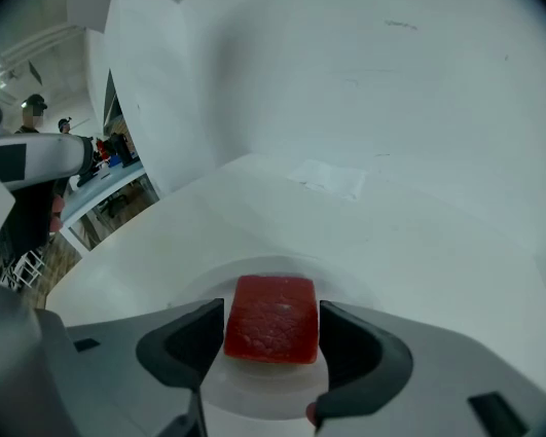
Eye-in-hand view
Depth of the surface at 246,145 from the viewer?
About 0.420 m
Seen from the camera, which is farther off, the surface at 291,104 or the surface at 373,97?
The surface at 291,104
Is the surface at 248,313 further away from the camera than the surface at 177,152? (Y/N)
N
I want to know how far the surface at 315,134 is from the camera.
About 0.290 m
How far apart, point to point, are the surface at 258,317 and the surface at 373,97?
About 0.326 m
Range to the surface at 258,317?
About 0.081 m
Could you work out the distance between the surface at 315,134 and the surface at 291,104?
About 0.080 m
